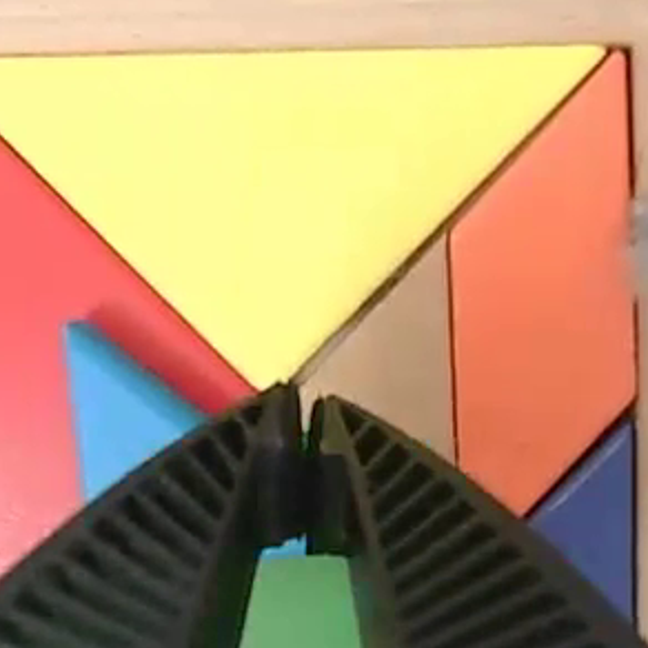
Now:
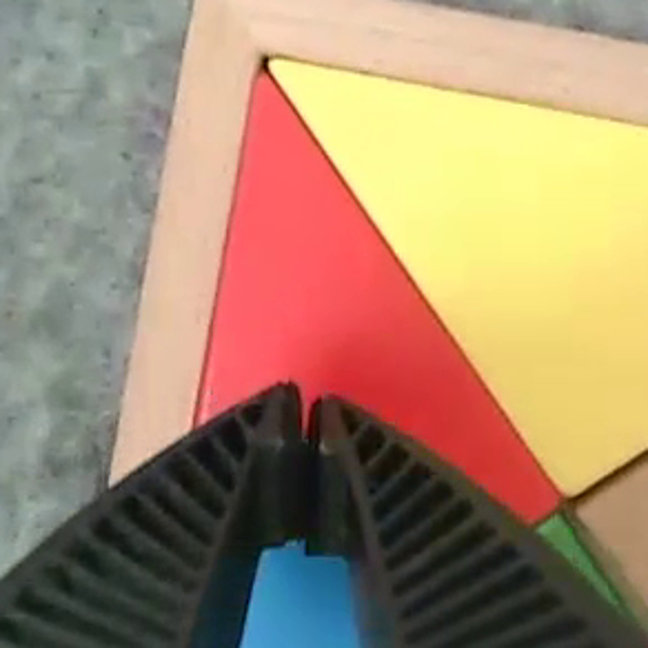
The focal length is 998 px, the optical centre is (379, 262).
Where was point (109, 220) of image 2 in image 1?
out of view
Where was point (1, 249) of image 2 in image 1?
out of view
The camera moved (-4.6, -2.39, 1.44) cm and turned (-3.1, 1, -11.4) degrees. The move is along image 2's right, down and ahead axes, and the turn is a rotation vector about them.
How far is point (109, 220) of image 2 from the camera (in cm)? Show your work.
Match in image 1: out of view, so can't triangulate
Depth ~ 14.5 cm
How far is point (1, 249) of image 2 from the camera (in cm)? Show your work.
Match in image 1: out of view, so can't triangulate
Depth ~ 14.5 cm
